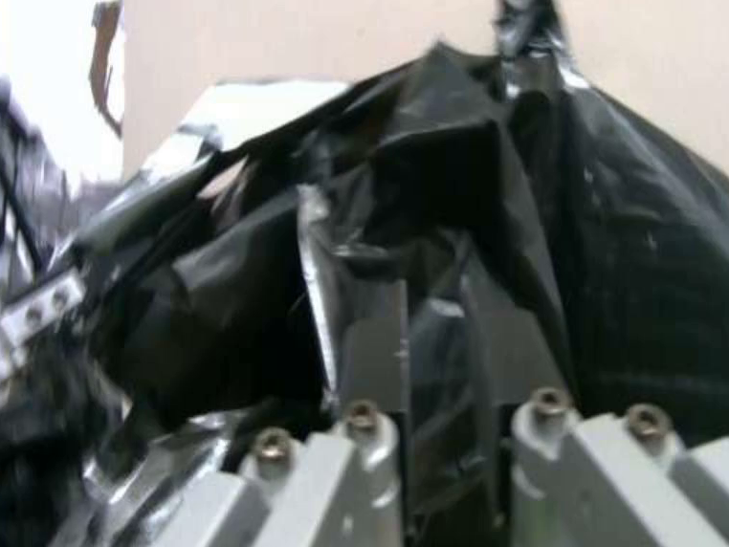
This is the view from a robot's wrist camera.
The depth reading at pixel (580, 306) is 32.9cm.
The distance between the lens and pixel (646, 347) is 30.7cm.
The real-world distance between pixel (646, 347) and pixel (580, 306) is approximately 4.8cm.
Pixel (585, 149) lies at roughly 33.0cm from the camera.
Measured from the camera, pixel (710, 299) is 28.6cm away.
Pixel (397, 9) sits 44.7cm from the camera.
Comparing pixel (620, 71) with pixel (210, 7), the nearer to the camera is pixel (620, 71).
